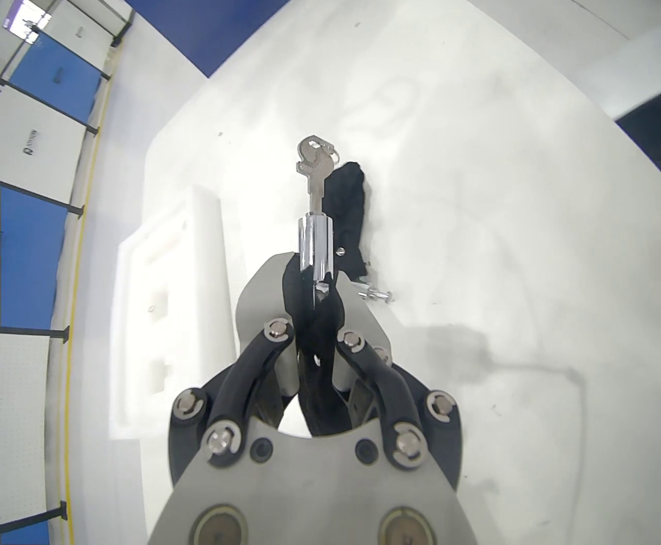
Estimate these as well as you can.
The spot at column 470, row 335 is how far from the key at column 312, row 164?
[A] 0.325 m [B] 0.074 m [C] 0.155 m [D] 0.682 m
Answer: C
What's the distance from my viewpoint to the lock at column 315, row 241?
[A] 0.126 m [B] 0.274 m [C] 0.058 m [D] 0.595 m
Answer: A
Can you tell how far the key at column 312, row 164 is from the camera?
[A] 0.140 m [B] 0.078 m
Answer: A
